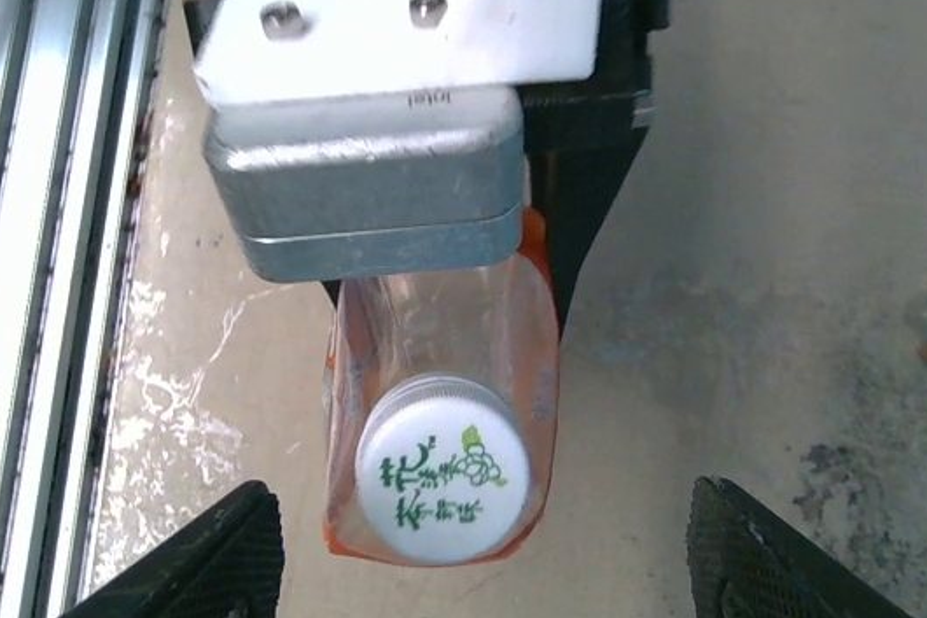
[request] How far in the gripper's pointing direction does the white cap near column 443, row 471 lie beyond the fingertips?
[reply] 15 mm.
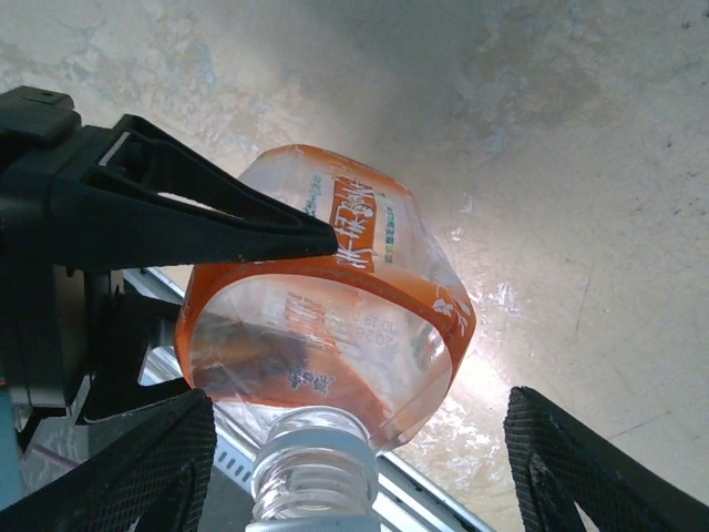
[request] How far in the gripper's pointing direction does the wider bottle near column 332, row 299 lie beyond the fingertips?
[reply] 44 mm.
